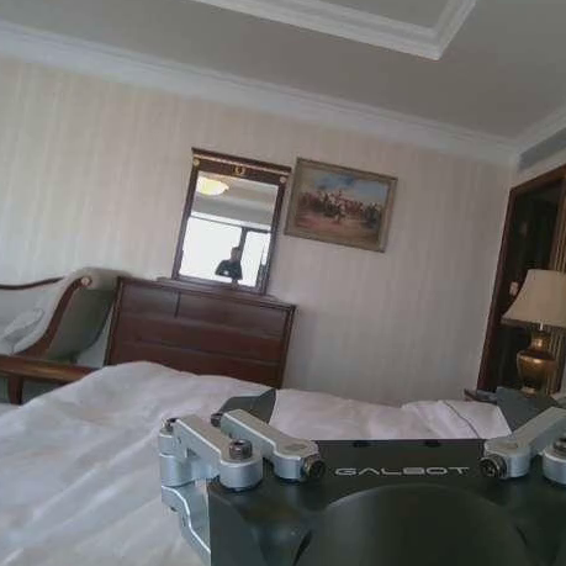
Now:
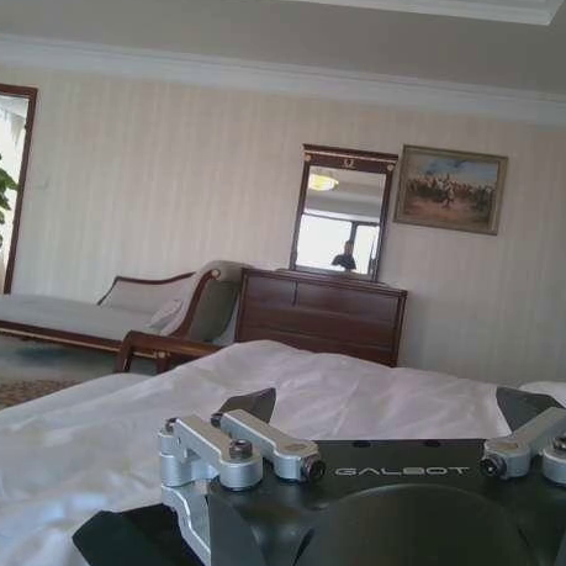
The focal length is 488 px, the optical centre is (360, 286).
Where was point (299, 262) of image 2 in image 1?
[182, 271]
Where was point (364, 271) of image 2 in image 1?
[252, 283]
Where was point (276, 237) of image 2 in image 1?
[158, 243]
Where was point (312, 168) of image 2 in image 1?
[201, 173]
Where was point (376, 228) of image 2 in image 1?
[267, 237]
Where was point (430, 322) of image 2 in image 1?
[318, 336]
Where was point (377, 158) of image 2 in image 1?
[270, 169]
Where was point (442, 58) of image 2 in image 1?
[338, 77]
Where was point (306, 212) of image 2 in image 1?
[191, 216]
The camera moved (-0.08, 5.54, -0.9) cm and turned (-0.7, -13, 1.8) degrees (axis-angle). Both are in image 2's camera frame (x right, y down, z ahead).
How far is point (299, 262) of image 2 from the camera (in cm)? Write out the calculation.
Match in image 1: (182, 271)
Lens distortion: small
Corrected for the turn = (182, 271) rotated by (0.7, 13, -1.8) degrees = (299, 270)
Parallax in y = 270 - 262 = 8 px, too small to triangulate
Estimated depth: about 374.4 cm
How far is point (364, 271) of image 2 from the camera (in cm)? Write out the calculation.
Match in image 1: (252, 283)
Lens distortion: small
Corrected for the turn = (252, 283) rotated by (0.7, 13, -1.8) degrees = (364, 279)
Parallax in y = 279 - 271 = 8 px, too small to triangulate
Estimated depth: about 371.7 cm
